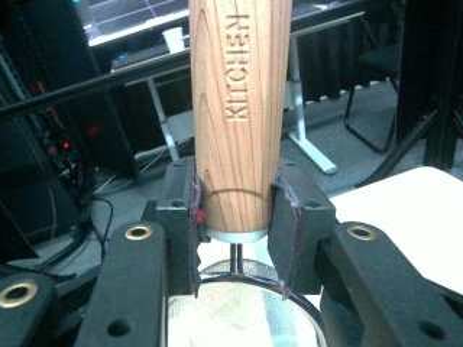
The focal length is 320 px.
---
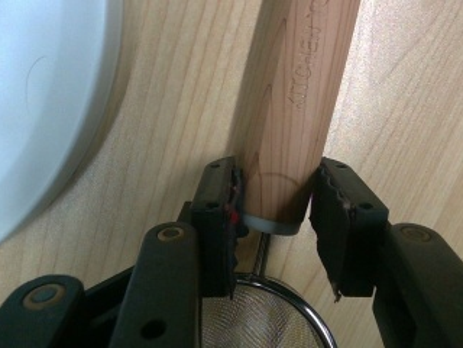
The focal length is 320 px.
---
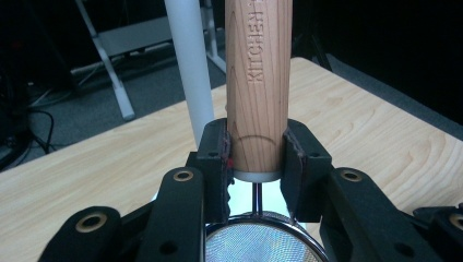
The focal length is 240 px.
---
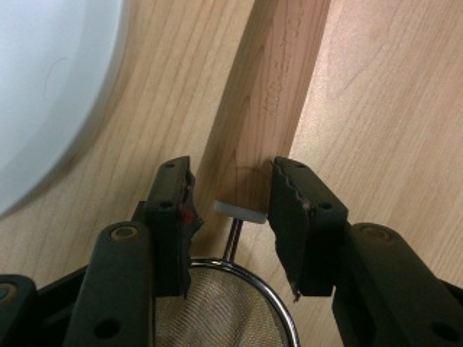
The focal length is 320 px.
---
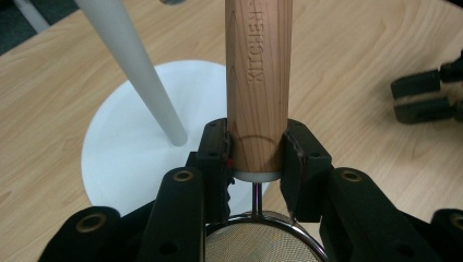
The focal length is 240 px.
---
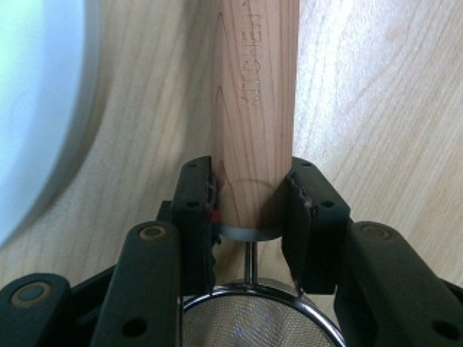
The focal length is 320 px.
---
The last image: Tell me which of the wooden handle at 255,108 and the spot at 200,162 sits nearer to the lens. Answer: wooden handle at 255,108
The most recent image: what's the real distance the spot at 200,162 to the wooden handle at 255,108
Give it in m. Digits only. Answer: 0.03
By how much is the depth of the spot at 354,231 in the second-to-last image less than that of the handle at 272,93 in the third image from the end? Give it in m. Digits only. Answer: 0.06
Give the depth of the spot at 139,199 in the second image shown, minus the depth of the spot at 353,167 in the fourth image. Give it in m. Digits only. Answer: -0.03
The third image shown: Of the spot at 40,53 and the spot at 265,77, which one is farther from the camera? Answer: spot at 40,53
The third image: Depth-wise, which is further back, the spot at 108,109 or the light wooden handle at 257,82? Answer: spot at 108,109
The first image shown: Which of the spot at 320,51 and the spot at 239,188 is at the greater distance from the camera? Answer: spot at 320,51
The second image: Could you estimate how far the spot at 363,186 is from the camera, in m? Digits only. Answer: 0.08
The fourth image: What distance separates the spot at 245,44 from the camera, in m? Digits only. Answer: 0.13
